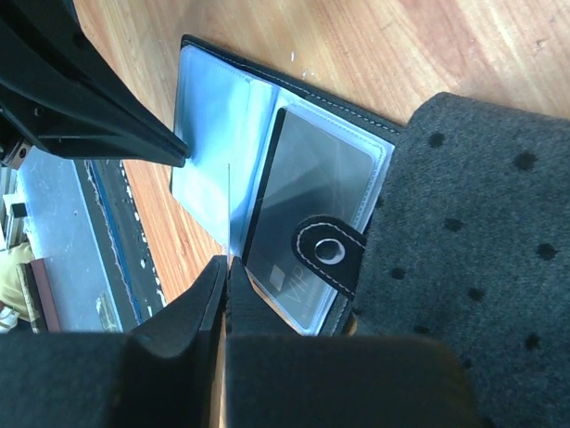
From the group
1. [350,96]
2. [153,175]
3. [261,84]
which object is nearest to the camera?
[350,96]

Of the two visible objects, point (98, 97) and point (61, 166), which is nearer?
point (98, 97)

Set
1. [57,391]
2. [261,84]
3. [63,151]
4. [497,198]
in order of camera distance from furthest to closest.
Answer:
[63,151] → [261,84] → [497,198] → [57,391]

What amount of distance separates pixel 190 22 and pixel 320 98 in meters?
0.11

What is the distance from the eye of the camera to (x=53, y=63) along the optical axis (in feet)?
0.57

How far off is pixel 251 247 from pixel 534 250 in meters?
0.13

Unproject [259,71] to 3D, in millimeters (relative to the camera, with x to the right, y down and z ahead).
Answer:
(-12, -66, 183)

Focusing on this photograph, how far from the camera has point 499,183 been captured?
101 millimetres

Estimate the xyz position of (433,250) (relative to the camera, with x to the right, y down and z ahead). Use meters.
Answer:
(0.041, 0.010, 0.116)

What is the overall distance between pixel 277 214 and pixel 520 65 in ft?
0.34

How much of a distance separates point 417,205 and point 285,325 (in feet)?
0.17

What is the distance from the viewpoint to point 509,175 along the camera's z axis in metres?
0.10

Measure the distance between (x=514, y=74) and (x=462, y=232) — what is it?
4.7 cm

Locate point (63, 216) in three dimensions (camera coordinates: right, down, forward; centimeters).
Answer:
(-30.1, 0.4, 51.2)

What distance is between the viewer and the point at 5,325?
0.82 m

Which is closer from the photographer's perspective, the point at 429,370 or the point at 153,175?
the point at 429,370

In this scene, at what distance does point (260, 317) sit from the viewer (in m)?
0.09

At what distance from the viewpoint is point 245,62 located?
7.40 inches

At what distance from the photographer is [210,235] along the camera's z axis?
9.72 inches

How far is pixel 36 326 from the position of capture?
601mm

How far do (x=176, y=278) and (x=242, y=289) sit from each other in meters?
0.20

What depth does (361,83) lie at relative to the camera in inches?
5.97

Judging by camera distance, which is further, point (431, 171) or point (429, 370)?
point (431, 171)
